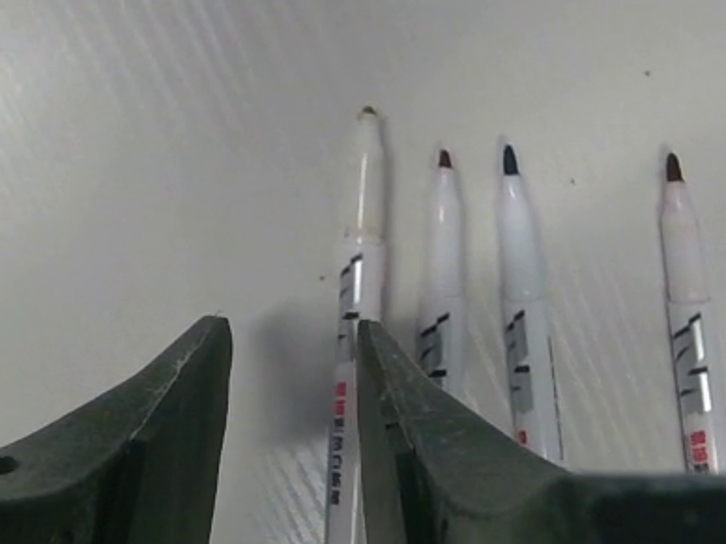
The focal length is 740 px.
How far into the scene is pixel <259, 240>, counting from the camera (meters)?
0.168 meters

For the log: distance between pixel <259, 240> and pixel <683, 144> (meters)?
0.106 meters

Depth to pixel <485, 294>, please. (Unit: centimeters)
17.8 centimeters

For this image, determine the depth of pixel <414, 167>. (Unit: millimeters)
172 millimeters

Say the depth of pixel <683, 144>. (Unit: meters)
0.181 meters

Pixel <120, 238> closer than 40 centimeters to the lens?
yes

